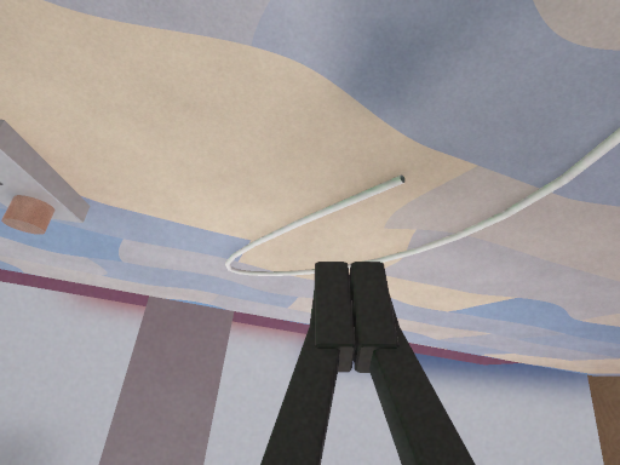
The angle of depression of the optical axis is 24°.
